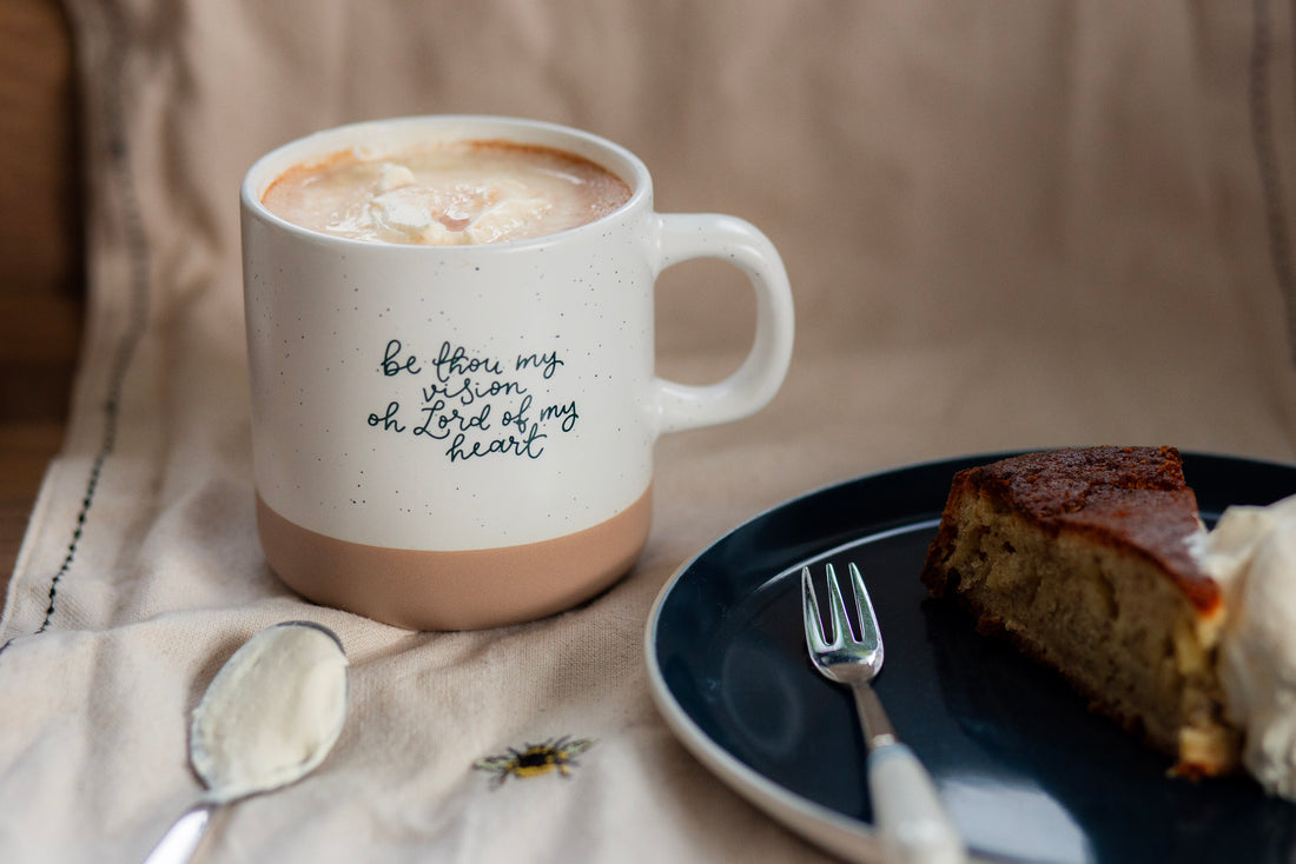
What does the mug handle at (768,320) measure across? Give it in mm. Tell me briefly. For the mug handle at (768,320), the width is 33 millimetres.
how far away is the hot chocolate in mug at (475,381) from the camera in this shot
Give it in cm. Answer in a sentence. In camera coordinates, the hot chocolate in mug at (475,381) has a depth of 44.0 centimetres.
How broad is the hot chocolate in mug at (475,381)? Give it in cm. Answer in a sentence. Measured across, the hot chocolate in mug at (475,381) comes to 12.0 centimetres.
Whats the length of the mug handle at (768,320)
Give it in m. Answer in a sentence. End to end, the mug handle at (768,320) spans about 0.047 metres.
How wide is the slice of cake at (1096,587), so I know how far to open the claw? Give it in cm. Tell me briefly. The slice of cake at (1096,587) measures 4.8 centimetres across.
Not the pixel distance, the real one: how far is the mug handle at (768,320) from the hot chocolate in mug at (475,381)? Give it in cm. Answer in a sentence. The segment joining the mug handle at (768,320) and the hot chocolate in mug at (475,381) has a length of 8.5 centimetres.
